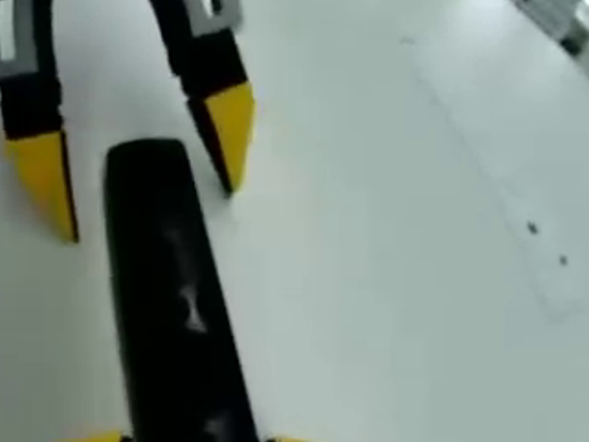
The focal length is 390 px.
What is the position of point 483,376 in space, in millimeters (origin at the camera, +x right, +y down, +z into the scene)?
(96, 70, 162)

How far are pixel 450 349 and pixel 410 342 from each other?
0.024 meters

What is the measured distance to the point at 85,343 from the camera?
12.2 cm

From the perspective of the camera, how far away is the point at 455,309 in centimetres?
17.8

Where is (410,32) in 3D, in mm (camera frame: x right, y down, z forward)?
(127, -189, 352)

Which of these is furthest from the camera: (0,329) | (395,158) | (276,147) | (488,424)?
(395,158)

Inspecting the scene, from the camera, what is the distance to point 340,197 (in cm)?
19.4

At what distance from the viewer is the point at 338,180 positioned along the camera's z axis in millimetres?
201

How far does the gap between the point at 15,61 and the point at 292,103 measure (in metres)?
0.158

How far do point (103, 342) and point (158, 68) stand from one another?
170 millimetres

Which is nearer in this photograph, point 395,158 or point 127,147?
point 127,147

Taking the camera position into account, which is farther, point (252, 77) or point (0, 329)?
point (252, 77)

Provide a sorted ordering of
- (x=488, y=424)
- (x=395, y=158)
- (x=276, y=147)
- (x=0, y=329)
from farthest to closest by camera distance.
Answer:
(x=395, y=158) → (x=276, y=147) → (x=488, y=424) → (x=0, y=329)

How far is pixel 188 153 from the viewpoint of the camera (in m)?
0.170

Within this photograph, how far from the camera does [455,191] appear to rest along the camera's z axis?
226mm

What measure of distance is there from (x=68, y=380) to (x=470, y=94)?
355mm

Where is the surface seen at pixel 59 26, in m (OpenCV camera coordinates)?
(-0.166, -0.154, 0.229)

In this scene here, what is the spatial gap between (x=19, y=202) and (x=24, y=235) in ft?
0.063

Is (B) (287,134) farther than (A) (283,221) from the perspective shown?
Yes

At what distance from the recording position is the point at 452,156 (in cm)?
24.5

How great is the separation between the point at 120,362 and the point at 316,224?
104 mm

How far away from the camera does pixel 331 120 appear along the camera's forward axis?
8.96 inches

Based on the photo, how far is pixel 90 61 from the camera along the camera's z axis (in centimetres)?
21.0
